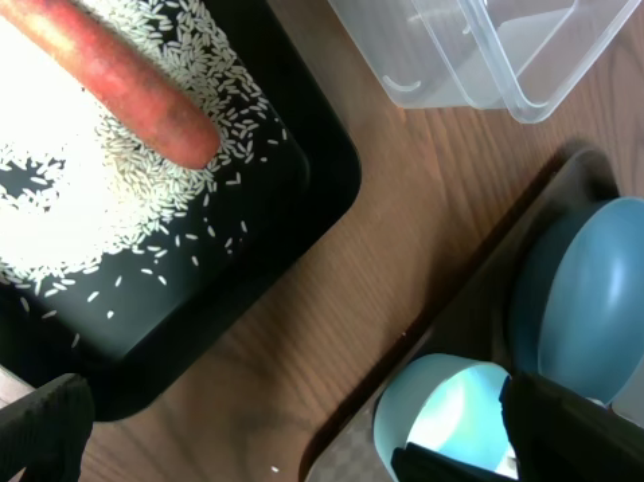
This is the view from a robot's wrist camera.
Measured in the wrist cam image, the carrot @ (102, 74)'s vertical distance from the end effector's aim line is 5.6 centimeters up.
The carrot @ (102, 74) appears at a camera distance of 18.2 centimeters.
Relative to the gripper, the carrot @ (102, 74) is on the left.
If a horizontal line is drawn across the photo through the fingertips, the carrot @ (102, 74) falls above it.
